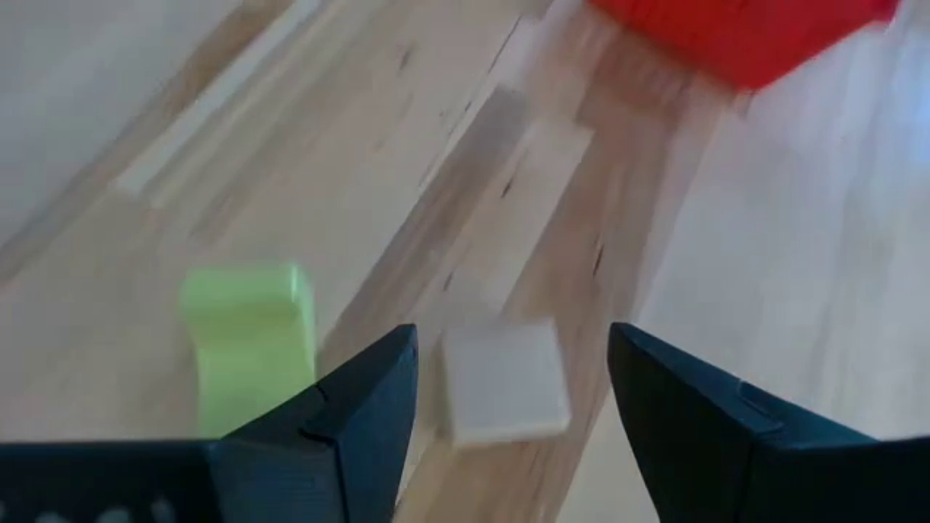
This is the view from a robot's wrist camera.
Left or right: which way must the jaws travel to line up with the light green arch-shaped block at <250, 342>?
Left.
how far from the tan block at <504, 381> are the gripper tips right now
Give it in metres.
~0.047 m.
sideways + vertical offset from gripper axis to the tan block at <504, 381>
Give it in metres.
0.001 m left, 0.034 m down.
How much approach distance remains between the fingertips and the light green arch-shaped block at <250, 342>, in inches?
~0.5 in.
